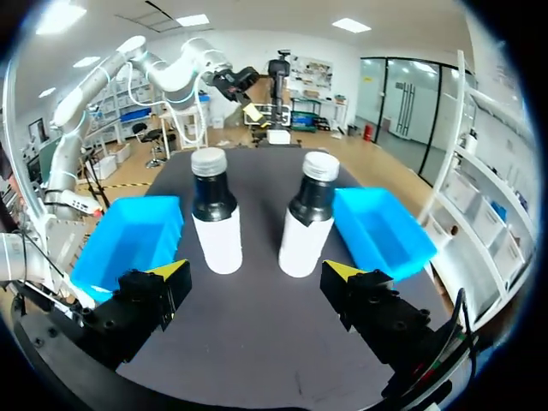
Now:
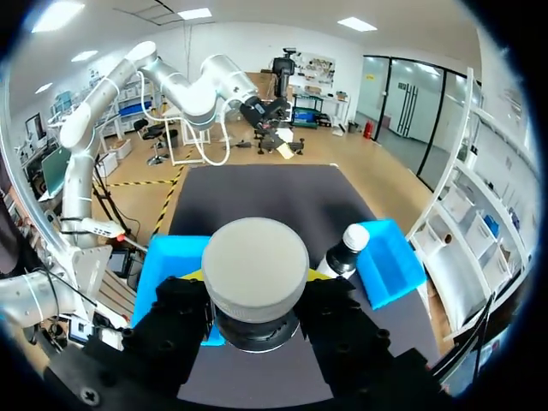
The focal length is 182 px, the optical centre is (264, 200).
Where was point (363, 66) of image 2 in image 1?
[360, 68]
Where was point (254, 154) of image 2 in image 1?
hidden
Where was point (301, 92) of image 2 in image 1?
[299, 96]
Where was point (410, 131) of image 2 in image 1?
[409, 130]
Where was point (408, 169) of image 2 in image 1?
[409, 169]
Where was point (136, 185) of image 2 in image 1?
[133, 186]
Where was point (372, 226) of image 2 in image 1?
[362, 194]
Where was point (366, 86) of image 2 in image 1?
[363, 88]
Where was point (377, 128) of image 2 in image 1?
[376, 130]
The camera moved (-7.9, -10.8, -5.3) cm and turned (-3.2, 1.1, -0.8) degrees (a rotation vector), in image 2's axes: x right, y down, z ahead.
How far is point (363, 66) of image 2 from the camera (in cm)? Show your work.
Match in image 1: (360, 68)
Lens distortion: too large to triangulate
Depth ~ 330.2 cm
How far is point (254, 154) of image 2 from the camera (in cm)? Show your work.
Match in image 1: hidden, so can't triangulate
Depth ~ 261.0 cm
